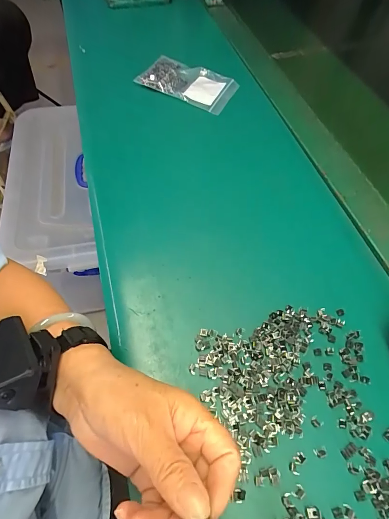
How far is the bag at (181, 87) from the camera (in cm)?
52.5
